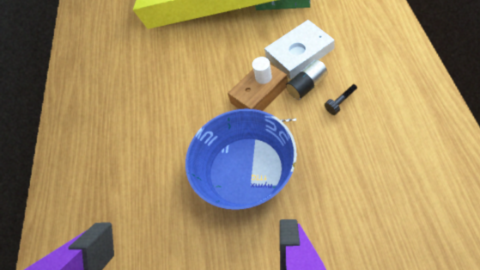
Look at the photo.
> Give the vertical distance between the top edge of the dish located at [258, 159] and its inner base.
Around 0.035 meters
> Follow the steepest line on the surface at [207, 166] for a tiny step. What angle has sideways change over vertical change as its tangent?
Around 26 deg
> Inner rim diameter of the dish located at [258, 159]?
Around 0.112 meters
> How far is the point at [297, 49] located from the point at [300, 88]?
Around 0.077 meters
